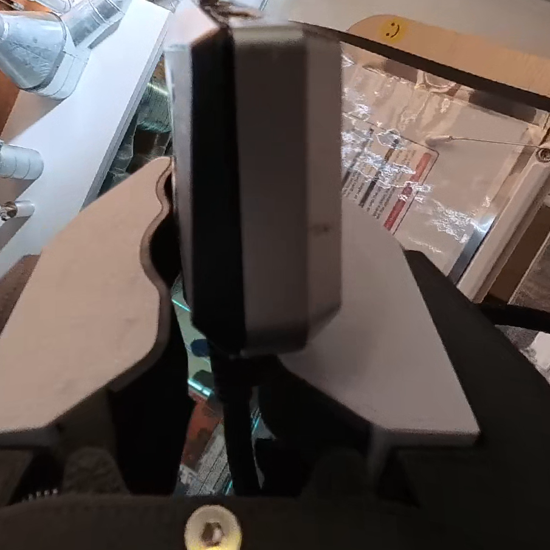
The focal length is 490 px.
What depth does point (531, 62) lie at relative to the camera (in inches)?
16.03

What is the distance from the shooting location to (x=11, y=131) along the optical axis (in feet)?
9.661

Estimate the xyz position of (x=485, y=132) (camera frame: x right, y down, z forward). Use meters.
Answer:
(0.176, -0.126, 0.420)

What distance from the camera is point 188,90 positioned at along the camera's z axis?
58 mm

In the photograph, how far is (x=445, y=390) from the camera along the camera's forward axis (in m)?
0.075

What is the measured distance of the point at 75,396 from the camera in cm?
6.8

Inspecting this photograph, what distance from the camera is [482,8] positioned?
143.12 inches

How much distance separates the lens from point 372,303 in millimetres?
87

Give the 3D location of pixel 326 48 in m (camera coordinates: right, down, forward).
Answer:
(0.006, -0.027, 0.055)

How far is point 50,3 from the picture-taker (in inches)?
89.85

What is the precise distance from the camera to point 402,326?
8.4 centimetres

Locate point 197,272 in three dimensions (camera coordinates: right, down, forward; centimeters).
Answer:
(-1.1, -0.1, 6.6)
